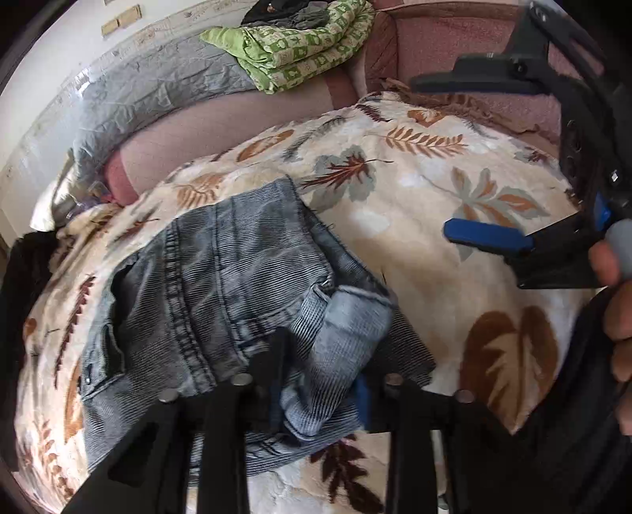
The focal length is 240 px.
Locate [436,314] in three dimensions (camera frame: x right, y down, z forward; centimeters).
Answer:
(7.8, 2.8, 14.1)

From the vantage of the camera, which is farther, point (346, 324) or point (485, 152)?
point (485, 152)

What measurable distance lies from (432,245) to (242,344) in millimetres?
154

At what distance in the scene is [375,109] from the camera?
0.509 meters

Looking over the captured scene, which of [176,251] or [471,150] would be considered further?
[471,150]

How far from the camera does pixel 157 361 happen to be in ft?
0.364

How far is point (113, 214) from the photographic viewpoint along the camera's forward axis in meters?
0.484

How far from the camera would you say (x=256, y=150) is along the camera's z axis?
0.442 metres

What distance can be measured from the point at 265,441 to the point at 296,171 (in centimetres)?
31.4

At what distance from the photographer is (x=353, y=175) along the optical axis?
0.279 m

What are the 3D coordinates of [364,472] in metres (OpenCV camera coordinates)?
(0.026, 0.106, 0.094)

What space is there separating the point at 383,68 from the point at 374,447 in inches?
34.47

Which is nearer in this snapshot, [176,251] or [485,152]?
[176,251]

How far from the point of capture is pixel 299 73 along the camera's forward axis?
46.0cm

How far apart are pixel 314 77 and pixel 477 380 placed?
2.451 feet

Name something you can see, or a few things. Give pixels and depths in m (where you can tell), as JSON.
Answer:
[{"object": "green patterned quilt", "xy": [300, 48]}, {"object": "grey crumpled sheet", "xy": [158, 91], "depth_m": 0.394}, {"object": "cream leaf-patterned blanket", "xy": [415, 190], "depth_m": 0.232}]

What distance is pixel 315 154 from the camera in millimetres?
349

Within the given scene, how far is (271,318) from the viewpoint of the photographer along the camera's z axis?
0.132 metres
